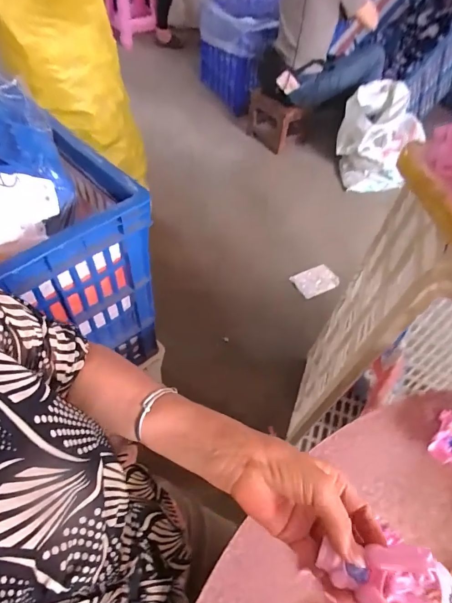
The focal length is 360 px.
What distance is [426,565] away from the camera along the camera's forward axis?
224 millimetres

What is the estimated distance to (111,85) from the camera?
1.403 m

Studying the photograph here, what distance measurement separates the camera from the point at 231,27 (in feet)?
7.916

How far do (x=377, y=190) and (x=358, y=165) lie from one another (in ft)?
0.582

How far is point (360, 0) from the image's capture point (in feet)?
5.998

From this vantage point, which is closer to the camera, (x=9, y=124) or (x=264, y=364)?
(x=9, y=124)

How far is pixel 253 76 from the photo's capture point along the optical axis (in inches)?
91.95

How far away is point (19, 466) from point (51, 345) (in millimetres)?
142

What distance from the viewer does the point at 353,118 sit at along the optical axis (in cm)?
198.6

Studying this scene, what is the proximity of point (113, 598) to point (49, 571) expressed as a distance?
106mm

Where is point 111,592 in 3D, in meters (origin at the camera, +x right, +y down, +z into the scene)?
(-0.094, 0.239, 0.253)

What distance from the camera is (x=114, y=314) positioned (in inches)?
26.17

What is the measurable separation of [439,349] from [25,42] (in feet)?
5.268

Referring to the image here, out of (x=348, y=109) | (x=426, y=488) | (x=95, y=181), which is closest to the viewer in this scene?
(x=426, y=488)

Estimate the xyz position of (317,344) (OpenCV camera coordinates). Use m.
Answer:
(0.300, 0.157, 1.214)

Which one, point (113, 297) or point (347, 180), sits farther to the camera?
point (347, 180)

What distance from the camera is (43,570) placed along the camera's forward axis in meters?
0.183

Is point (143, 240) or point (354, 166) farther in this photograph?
point (354, 166)

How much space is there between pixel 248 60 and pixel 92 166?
6.621 ft

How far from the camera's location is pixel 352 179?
2.157 m

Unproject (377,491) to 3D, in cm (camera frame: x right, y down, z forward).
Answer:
(17.5, 22.4, 40.2)

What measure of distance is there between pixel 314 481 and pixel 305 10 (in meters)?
2.210

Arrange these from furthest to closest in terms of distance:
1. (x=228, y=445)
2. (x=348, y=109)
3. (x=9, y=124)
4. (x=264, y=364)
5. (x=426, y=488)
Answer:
(x=348, y=109), (x=264, y=364), (x=9, y=124), (x=426, y=488), (x=228, y=445)
